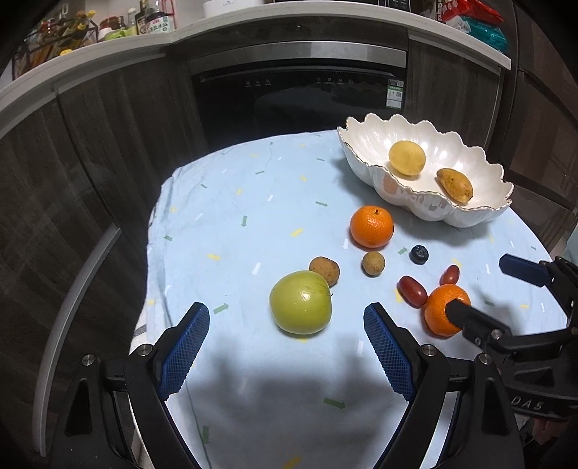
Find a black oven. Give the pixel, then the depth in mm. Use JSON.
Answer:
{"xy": [299, 97], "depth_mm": 493}

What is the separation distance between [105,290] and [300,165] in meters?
0.466

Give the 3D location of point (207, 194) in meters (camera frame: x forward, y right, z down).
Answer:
(0.300, -0.114, -0.073)

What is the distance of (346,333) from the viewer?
0.540 ft

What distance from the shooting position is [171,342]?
73 mm

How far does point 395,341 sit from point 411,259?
0.525 feet

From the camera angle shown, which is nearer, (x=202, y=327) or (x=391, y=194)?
(x=202, y=327)

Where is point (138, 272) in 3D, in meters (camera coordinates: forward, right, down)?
(0.458, -0.366, 0.069)

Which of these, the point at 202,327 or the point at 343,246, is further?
the point at 343,246

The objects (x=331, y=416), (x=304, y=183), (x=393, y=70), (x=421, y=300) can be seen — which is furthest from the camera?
(x=393, y=70)

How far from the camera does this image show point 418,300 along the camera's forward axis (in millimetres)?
165

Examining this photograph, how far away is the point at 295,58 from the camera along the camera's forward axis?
408mm

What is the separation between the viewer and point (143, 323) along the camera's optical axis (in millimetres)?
176

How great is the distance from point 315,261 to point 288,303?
0.057m

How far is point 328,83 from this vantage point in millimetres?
451

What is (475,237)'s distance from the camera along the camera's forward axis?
21.6 cm

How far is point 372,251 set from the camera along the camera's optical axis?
20.0cm

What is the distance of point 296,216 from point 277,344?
0.149 metres

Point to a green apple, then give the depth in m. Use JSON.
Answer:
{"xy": [300, 302], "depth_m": 0.143}
